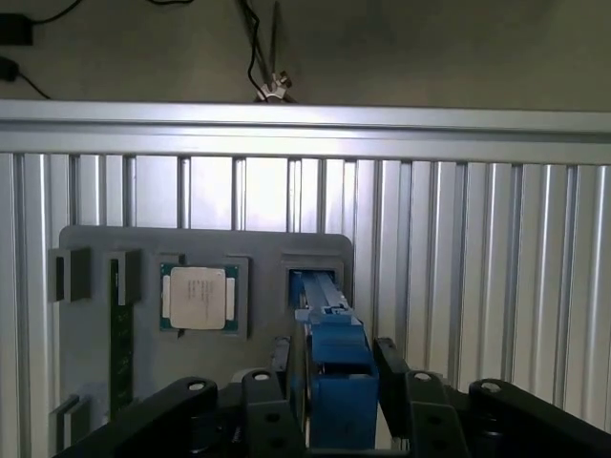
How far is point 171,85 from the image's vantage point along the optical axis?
107.0 centimetres

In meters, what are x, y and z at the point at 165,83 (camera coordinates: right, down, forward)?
(-0.399, -0.430, 1.070)

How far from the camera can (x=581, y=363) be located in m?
0.273

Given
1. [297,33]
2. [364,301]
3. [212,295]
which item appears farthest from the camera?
[297,33]

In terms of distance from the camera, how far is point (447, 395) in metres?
0.091

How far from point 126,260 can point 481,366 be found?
26.0 cm

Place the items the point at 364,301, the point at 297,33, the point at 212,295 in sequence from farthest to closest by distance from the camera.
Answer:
the point at 297,33
the point at 364,301
the point at 212,295

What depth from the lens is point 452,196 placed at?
0.881 feet

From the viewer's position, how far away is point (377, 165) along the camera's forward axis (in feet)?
0.877

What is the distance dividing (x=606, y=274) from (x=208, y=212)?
0.292 meters

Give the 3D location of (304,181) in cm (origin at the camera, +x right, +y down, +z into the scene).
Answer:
(-0.1, -3.7, 26.7)

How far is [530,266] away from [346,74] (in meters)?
0.930

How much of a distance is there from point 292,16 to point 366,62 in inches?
9.72

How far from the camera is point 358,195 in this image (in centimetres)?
26.8

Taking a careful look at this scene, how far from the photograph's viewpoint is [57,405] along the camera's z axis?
0.272 m

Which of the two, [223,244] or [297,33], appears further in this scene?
[297,33]

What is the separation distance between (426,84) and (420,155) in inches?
36.52

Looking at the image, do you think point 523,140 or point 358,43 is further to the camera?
point 358,43

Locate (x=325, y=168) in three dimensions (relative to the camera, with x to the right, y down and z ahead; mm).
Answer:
(14, -46, 267)

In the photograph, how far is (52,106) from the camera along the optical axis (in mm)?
260

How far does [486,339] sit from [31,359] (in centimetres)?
33.2

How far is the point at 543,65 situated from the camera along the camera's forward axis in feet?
3.556
